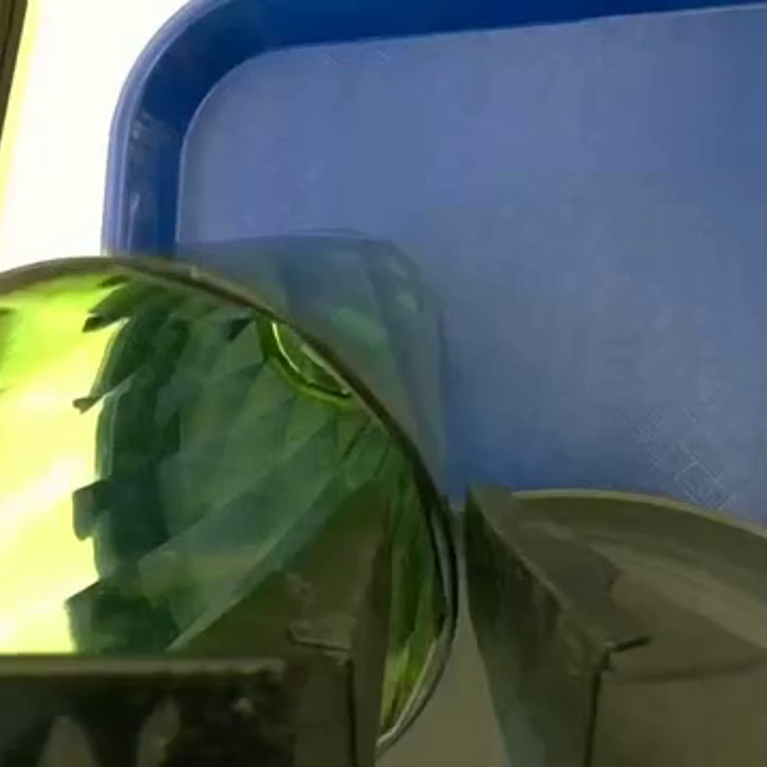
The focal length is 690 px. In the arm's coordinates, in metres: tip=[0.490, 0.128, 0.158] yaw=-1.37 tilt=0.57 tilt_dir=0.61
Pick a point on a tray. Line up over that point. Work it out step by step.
Tray: pixel (706, 194)
Where the gripper would land: (491, 511)
Error right in the picture ~ 0.075 m
Error up in the picture ~ 0.104 m
Picture right, in the arm's axes = (cos(yaw), sin(yaw)) = (cos(-1.37), sin(-1.37)) = (0.199, -0.980)
Picture up, in the arm's axes = (-sin(yaw), cos(yaw)) = (0.980, 0.199)
Move = error right * picture right + error up * picture up = 0.075 * (0.199, -0.980) + 0.104 * (0.980, 0.199) = (0.117, -0.053) m
Goal = tip + move = (0.490, 0.128) + (0.117, -0.053) = (0.607, 0.075) m
Distance to move = sqrt(0.117**2 + (-0.053)**2) = 0.128 m
Already lined up (within 0.02 m)? 0.128 >= 0.02, so no
